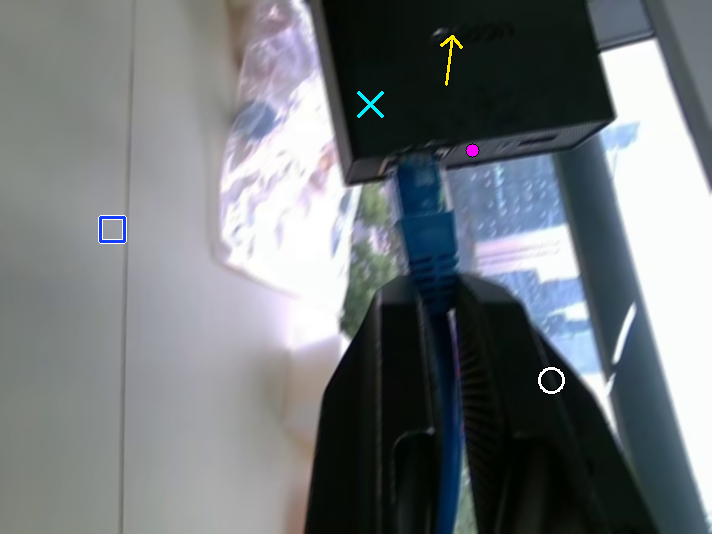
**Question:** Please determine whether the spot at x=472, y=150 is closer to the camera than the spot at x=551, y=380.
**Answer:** no

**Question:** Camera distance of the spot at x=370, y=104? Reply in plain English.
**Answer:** 9.1 cm.

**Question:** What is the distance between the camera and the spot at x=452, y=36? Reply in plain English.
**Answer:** Looks like 9.2 cm.

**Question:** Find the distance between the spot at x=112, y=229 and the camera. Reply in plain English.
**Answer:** It's roughly 26.1 cm from the lens.

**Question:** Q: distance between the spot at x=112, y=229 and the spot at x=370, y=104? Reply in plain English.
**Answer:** Approximately 21.7 cm.

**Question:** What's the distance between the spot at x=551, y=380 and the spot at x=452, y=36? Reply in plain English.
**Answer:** About 6.5 cm, straight-line.

